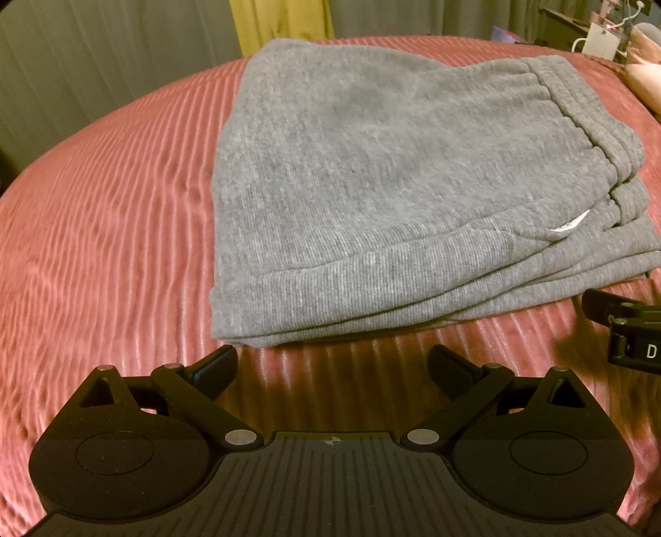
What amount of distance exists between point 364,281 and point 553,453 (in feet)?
0.293

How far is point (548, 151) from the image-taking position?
15.0 centimetres

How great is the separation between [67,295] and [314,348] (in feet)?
0.730

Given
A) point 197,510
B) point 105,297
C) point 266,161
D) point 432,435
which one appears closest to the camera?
point 197,510

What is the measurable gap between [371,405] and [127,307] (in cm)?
17.4

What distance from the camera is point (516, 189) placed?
14.1 centimetres

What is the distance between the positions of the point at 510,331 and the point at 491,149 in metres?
0.109

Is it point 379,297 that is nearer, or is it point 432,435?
point 432,435

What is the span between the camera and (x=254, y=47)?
2.747 feet

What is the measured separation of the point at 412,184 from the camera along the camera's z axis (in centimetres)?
16.3

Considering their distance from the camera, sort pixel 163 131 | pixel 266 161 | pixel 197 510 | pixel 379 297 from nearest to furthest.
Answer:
pixel 197 510 < pixel 379 297 < pixel 266 161 < pixel 163 131

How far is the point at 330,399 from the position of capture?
0.148 metres

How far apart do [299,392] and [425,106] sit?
21.8 cm

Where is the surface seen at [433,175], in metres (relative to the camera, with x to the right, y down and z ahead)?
(0.057, -0.055, 0.164)

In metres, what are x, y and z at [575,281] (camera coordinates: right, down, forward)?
(0.146, 0.006, 0.144)

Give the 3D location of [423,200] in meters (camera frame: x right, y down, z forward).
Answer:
(0.046, -0.036, 0.149)

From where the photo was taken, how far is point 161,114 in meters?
0.308

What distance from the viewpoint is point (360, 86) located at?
0.638 feet

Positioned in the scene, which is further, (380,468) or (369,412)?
(369,412)

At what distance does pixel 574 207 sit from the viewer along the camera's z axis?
0.409ft

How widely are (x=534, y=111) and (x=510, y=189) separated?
0.334ft

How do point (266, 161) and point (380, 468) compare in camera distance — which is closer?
point (380, 468)

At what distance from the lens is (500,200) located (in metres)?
0.133
